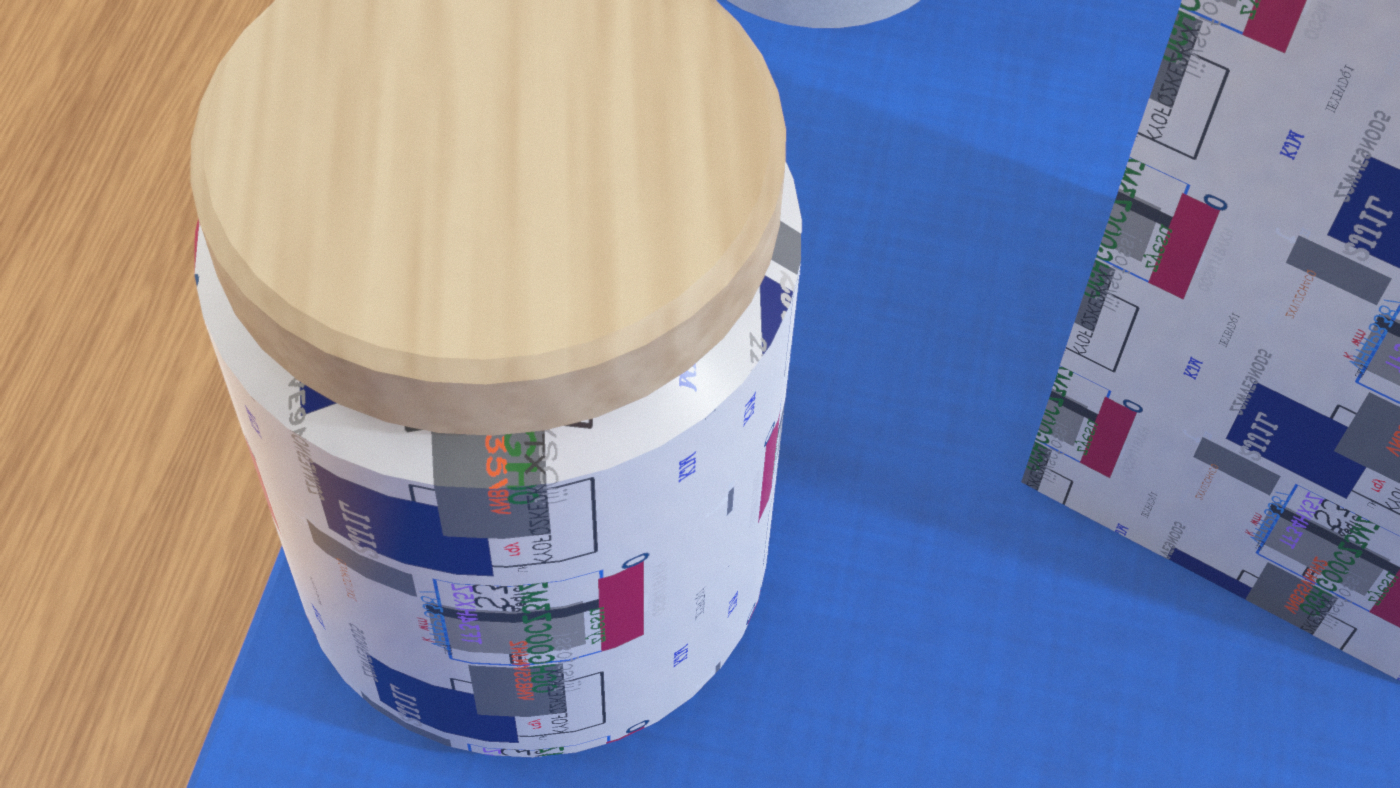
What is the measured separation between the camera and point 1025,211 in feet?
1.196

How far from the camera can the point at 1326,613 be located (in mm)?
310

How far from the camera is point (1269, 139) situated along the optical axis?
0.788 ft

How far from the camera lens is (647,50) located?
0.236 m

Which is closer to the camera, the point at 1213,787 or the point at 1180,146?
the point at 1180,146

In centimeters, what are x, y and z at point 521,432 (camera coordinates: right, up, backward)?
(-2.1, -0.4, -22.1)

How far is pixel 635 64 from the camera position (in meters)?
0.235

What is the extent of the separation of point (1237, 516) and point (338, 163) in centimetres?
15.8

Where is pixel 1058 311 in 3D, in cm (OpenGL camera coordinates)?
(6.7, 1.5, -35.2)

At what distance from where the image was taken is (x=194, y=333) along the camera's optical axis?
4.001ft

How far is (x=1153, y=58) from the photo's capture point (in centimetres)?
38.7

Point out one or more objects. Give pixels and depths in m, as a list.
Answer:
- jar [506,345]: 0.211 m

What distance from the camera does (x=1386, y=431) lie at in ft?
0.882

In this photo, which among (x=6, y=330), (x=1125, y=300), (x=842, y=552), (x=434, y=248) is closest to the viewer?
(x=434, y=248)

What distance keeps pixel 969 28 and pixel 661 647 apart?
6.72 inches

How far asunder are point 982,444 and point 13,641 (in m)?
0.898

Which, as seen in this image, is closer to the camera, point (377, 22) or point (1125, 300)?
point (377, 22)

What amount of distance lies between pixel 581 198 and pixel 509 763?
0.377 ft
